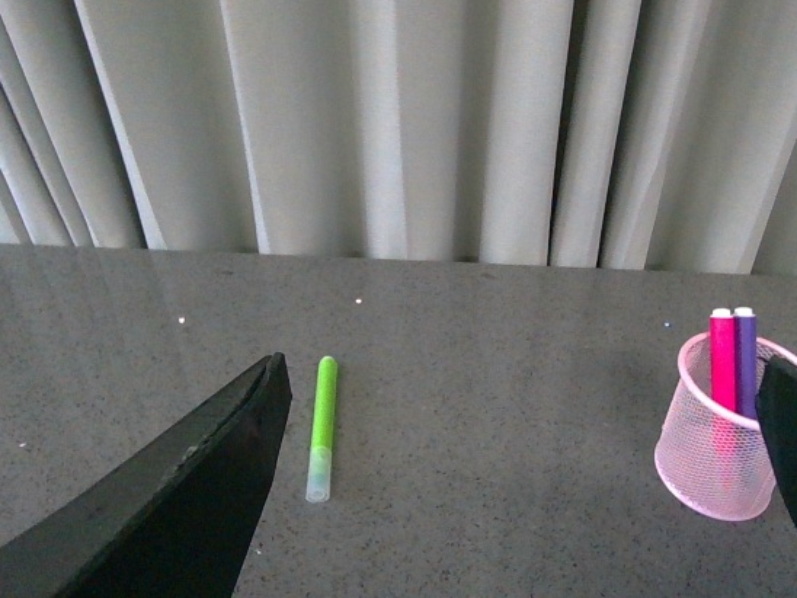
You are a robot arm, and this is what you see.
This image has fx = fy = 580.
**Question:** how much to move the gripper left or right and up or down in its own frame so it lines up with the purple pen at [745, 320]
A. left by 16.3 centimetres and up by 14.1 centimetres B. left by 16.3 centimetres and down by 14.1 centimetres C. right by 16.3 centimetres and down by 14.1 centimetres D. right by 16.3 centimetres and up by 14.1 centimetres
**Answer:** C

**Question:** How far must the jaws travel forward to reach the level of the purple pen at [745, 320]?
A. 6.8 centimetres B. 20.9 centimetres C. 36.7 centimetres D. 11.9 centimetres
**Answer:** B

